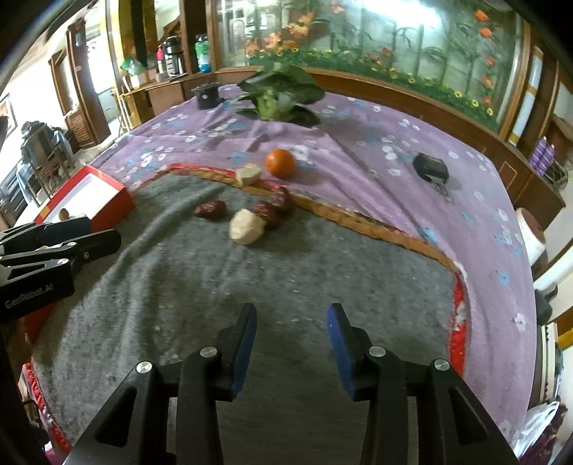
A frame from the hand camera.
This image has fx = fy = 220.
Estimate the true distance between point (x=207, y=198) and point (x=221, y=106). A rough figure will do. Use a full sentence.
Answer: Measured in 3D, the distance from point (x=207, y=198) to point (x=221, y=106) is 365 mm.
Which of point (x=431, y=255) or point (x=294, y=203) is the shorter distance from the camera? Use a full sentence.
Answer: Of point (x=431, y=255) and point (x=294, y=203), nearest the camera position is point (x=431, y=255).
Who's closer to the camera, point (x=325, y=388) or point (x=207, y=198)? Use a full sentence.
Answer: Of point (x=207, y=198) and point (x=325, y=388), the one nearer the lens is point (x=325, y=388).
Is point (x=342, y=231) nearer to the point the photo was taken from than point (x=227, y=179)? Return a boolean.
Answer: True
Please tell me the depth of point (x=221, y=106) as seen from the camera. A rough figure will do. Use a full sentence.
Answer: From the lens, point (x=221, y=106) is about 421 mm away.
